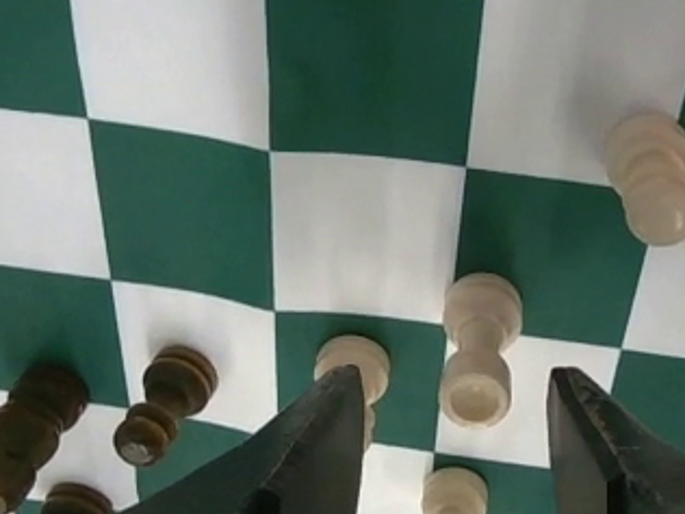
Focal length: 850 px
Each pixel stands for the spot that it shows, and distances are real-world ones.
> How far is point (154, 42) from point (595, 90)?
80 millimeters.
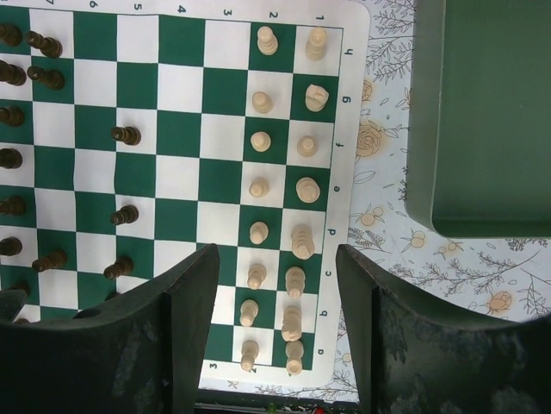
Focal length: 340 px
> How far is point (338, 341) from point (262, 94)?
224 millimeters.
